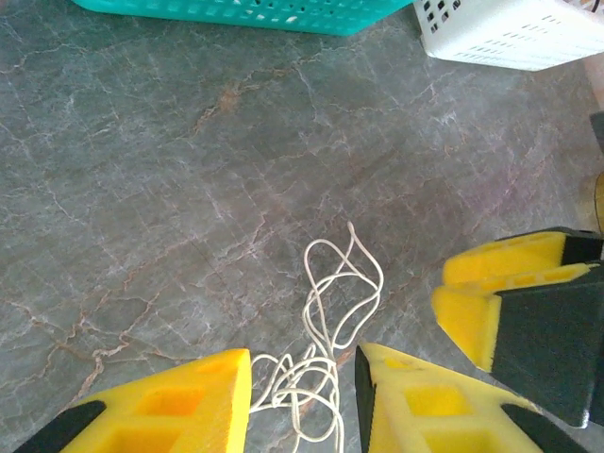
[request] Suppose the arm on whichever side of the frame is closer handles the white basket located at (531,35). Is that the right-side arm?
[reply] yes
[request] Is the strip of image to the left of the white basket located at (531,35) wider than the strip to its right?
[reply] yes
